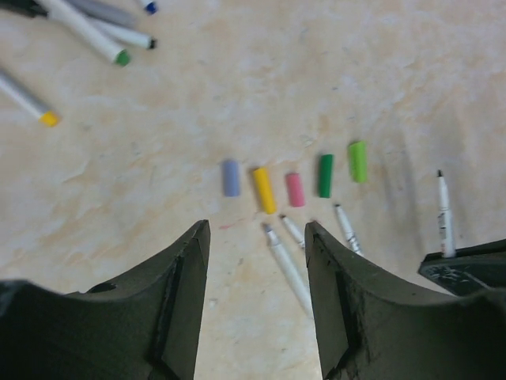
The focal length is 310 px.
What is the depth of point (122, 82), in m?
0.24
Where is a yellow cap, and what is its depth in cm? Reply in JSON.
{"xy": [50, 119], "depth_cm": 21.6}
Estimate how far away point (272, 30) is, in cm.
28.0
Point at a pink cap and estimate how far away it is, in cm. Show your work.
Pixel: (296, 191)
Endpoints: (292, 173), (298, 206)
Size in pixels = sqrt((298 - 292)^2 + (206 - 173)^2) = 34 px
Physical size: about 3.1 cm
Distance from the camera = focal length * physical size / size in pixels = 310 * 3.1 / 34 = 28.3 cm
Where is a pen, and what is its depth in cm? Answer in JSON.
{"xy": [349, 233], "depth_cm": 31.1}
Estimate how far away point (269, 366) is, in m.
0.29
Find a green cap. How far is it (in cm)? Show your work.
Pixel: (357, 150)
Endpoints: (357, 142), (358, 182)
Size in pixels = sqrt((358 - 357)^2 + (182 - 142)^2) = 40 px
Physical size: about 4.1 cm
Distance from the camera = focal length * physical size / size in pixels = 310 * 4.1 / 40 = 31.8 cm
